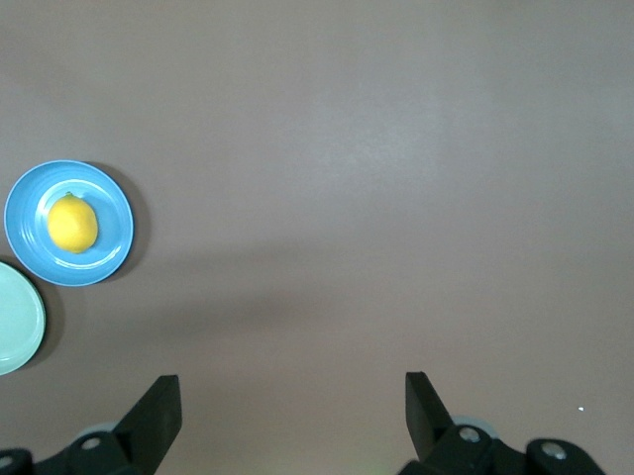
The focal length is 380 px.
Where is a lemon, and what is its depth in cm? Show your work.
Position in the image: (72, 224)
Endpoints: (56, 201), (88, 248)
Size in the image = sqrt((88 - 56)^2 + (248 - 201)^2) = 57 px
Actual size ≈ 8.1 cm
Depth = focal length * actual size / size in the image = 380 * 8.1 / 57 = 54.0 cm
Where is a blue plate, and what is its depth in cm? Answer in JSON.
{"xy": [112, 255], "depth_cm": 60.7}
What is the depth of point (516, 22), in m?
0.582
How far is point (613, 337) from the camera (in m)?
0.647
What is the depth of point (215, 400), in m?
0.655
